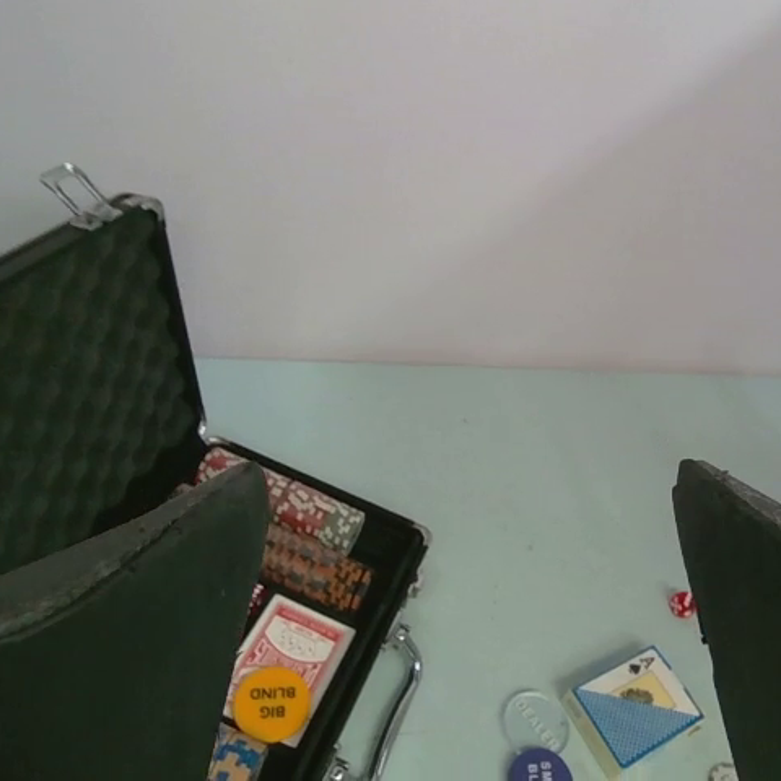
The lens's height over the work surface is 497mm.
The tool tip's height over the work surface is 388mm.
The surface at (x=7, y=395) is 173mm above the work surface.
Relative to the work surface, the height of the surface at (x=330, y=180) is 202mm.
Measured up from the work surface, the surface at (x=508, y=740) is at 0mm.
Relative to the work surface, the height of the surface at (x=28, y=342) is 195mm.
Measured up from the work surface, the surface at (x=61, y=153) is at 195mm.
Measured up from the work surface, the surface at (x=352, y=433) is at 0mm.
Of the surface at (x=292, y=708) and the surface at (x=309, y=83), the surface at (x=309, y=83) is higher.
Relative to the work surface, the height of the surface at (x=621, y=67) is 346mm.
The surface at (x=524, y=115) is 289mm above the work surface.
